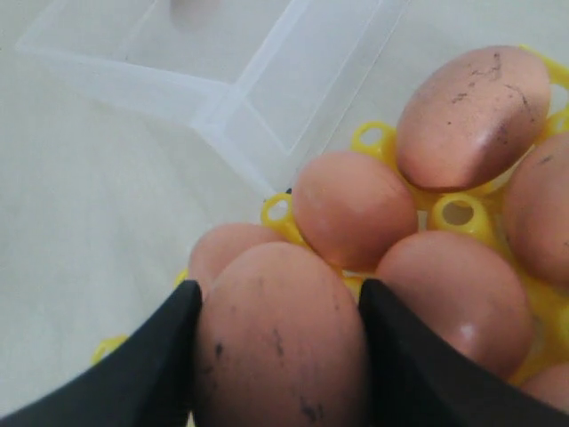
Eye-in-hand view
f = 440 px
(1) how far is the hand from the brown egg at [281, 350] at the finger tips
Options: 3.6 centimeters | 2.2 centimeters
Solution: 3.6 centimeters
